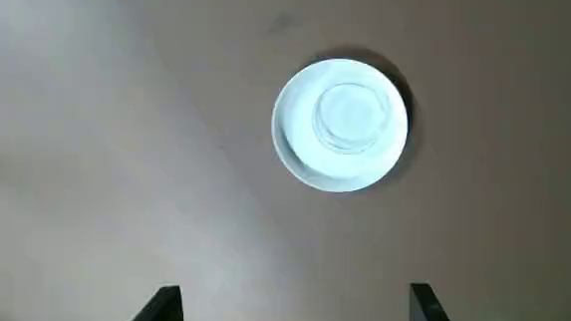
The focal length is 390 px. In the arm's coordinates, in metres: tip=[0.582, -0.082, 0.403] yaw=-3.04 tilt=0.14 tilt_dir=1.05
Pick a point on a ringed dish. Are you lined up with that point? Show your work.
Ringed dish: at (341, 124)
Where the gripper would land: (337, 128)
Offset right in the picture ≈ 0.006 m
Offset up in the picture ≈ 0.006 m
Picture right, in the arm's axes = (cos(yaw), sin(yaw)) = (cos(-3.04), sin(-3.04)) = (-0.995, -0.101)
Picture up, in the arm's axes = (-sin(yaw), cos(yaw)) = (0.101, -0.995)
Move = offset right × picture right + offset up × picture up = 0.006 × (-0.995, -0.101) + 0.006 × (0.101, -0.995) = (-0.005, -0.007) m
Target = tip + move = (0.582, -0.082) + (-0.005, -0.007) = (0.577, -0.089) m
Length of the move = √((-0.005)² + (-0.007)²) = 0.009 m
Lined up (within 0.02 m)? 0.009 < 0.02, so yes
